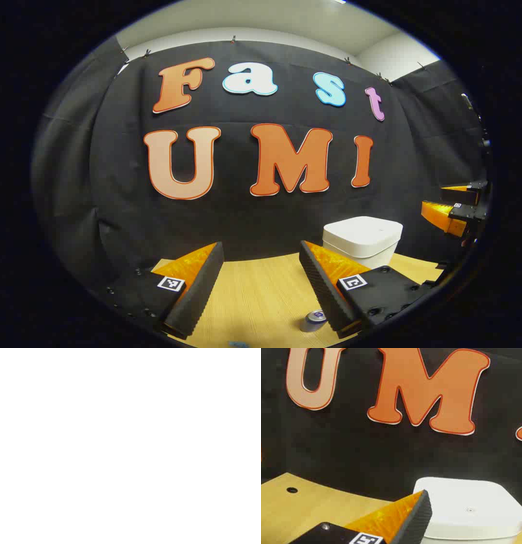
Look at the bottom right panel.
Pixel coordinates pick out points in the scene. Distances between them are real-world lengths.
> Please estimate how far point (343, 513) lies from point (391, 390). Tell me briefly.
Approximately 0.528 meters.
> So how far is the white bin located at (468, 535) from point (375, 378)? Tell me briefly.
About 0.571 meters.
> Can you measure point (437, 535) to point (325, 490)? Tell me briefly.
That's roughly 0.675 meters.
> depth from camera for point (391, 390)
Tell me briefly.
Roughly 0.634 meters.
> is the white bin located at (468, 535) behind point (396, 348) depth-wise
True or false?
false
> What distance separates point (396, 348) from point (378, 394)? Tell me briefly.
It comes to 0.181 meters.
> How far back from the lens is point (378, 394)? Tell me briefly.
Maybe 0.651 meters.
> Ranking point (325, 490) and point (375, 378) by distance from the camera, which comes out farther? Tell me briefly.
Point (325, 490) lies farther out.
